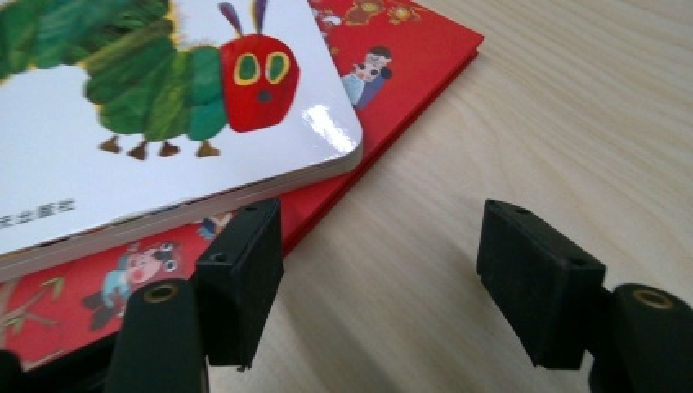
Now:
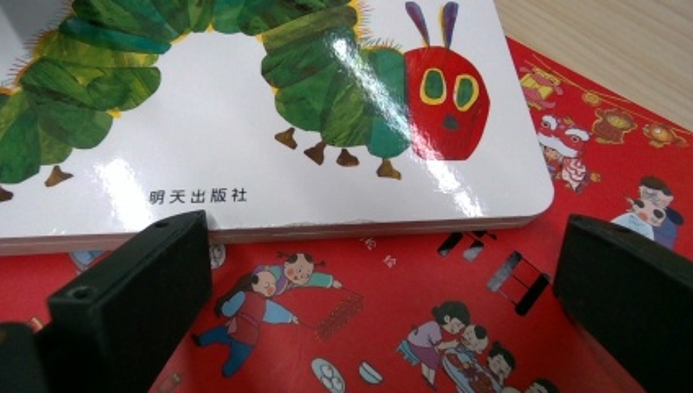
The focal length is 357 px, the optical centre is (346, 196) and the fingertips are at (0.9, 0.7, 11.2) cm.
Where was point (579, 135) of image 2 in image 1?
[333, 21]
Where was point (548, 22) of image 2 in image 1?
out of view
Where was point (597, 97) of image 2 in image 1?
out of view
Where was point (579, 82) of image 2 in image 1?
out of view
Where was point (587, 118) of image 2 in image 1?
[345, 7]
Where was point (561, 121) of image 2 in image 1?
[322, 12]
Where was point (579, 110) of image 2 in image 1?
[340, 2]
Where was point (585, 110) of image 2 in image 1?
[346, 1]
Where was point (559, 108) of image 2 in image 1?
[324, 2]
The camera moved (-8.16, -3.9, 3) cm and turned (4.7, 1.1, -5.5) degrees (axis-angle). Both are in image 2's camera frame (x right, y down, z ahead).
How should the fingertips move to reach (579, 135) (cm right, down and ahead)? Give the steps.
In image 1: (333, 21)
Lens distortion: small
Corrected for the turn = (333, 21) rotated by (-4.7, -1.1, 5.5) degrees = (342, 55)
Disparity in x = 342 - 579 = -237 px
Pixels from centre = 342 - 346 = -4 px
Depth = (focal length · move right - pixels from centre · move ahead) / disparity = (357 · (-8.16) - (-4) · 3) / (-237) = (-2913.12 - (-12)) / (-237) = -2901.12 / (-237) = 12.2 cm
Right of the camera = (x - centre x) · depth / focal length = (579 - 346) · 12.2 / 357 = 8.0 cm
Down from the camera = (y - centre y) · depth / focal length = (135 - 196) · 12.2 / 357 = -2.1 cm
From the fingertips = (right, down, depth) - fingertips = (8.0, -2.1, 12.2) - (0.9, 0.7, 11.2) = (7.1, -2.8, 1.0) cm
If I closed now, would that point be between the fingertips? no
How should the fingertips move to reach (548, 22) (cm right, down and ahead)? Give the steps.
In image 1: out of view, so can't triangulate
Depth ≈ 17.2 cm
Right of the camera ≈ 9.9 cm
Down from the camera ≈ -8.5 cm
From the fingertips = (right, down, depth) - fingertips = (9.9, -8.5, 17.2) - (0.9, 0.7, 11.2) = (9.0, -9.2, 6.0) cm
If I closed now, would that point be between the fingertips? no
